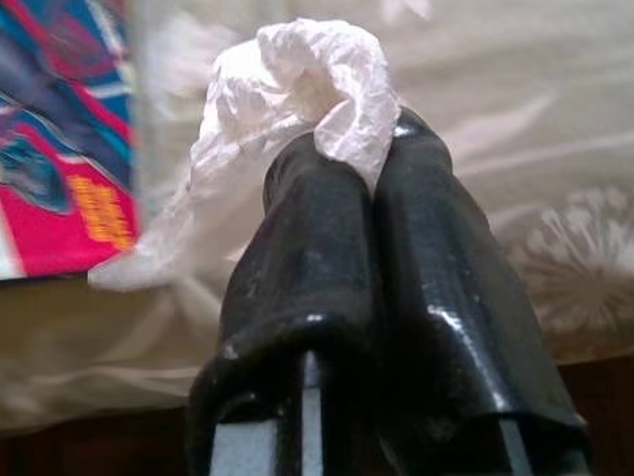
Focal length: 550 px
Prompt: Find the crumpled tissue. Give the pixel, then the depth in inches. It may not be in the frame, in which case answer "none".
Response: 300,87, 3.7 inches

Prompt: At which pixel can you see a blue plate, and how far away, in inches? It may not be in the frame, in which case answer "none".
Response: none

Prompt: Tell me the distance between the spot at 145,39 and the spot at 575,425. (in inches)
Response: 9.0 inches

